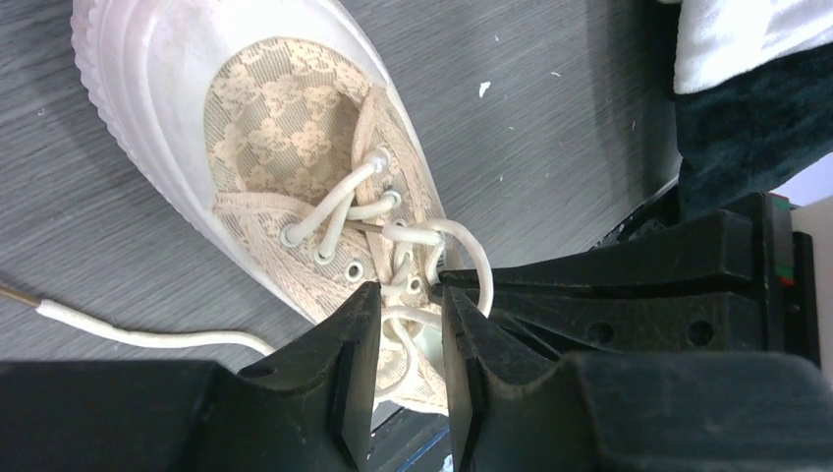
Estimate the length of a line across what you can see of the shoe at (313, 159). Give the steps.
Physical size ≈ 8.7 cm
Edges: (216, 245), (394, 89)
Size in the image = √((394 - 216)² + (245 - 89)²) = 237 px
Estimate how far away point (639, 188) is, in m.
0.409
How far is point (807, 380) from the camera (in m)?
0.033
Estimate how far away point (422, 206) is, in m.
0.185
